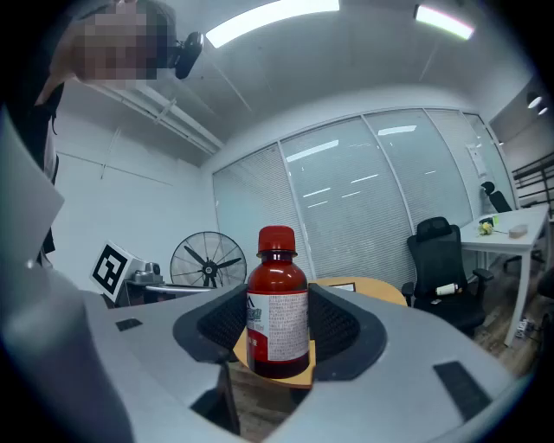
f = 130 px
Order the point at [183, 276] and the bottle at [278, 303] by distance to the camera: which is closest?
The bottle at [278, 303].
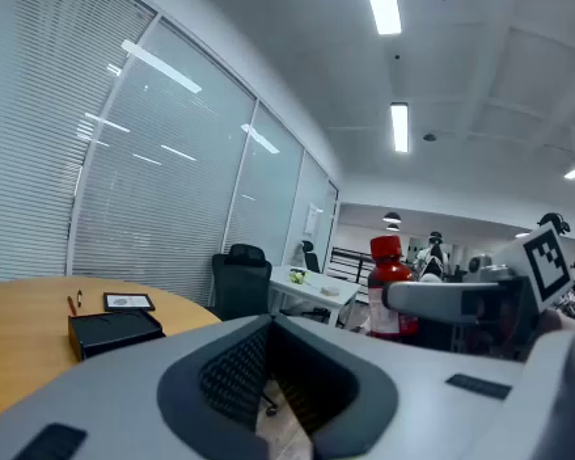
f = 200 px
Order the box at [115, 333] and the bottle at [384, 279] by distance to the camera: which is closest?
The bottle.
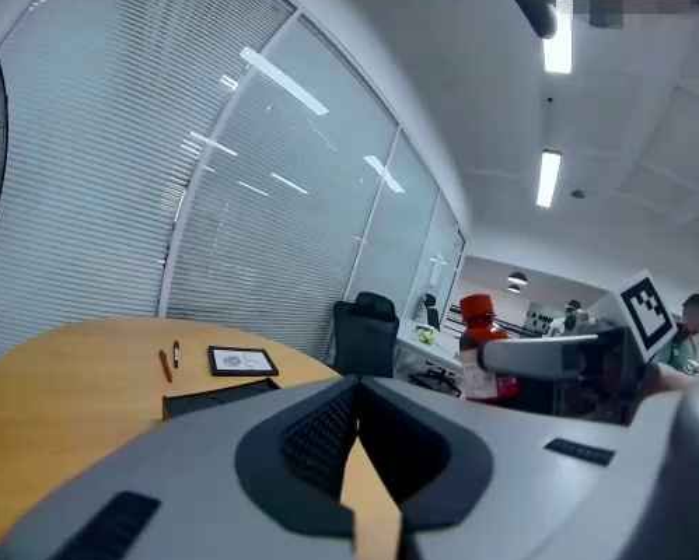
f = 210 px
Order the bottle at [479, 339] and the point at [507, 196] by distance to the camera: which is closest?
The bottle at [479, 339].
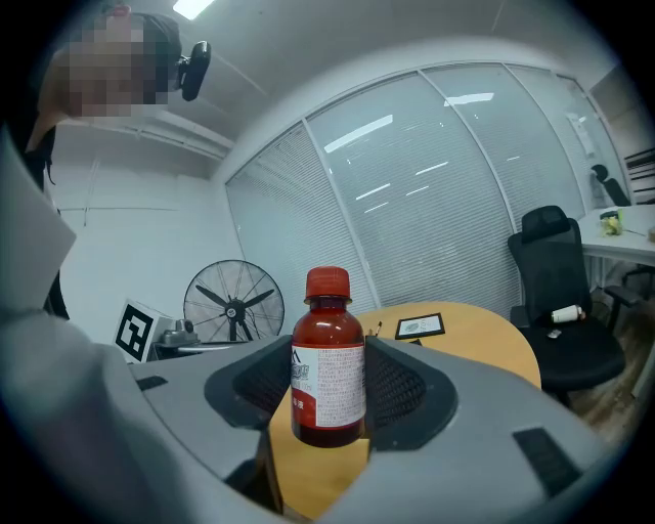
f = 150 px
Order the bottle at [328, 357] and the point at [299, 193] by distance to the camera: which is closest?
The bottle at [328, 357].
